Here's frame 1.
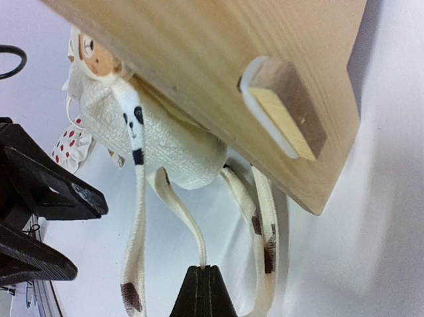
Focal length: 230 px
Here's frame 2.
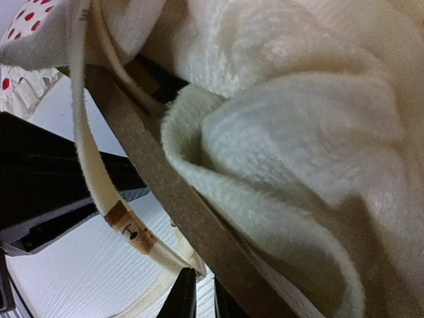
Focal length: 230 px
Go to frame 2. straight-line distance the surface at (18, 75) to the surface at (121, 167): 9 inches.
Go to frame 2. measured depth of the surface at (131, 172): 4 inches.
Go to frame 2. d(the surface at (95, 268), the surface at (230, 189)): 7 inches.
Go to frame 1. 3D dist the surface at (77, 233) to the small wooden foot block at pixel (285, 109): 14 inches.
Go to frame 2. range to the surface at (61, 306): 7 inches.
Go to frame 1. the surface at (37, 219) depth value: 22 inches.
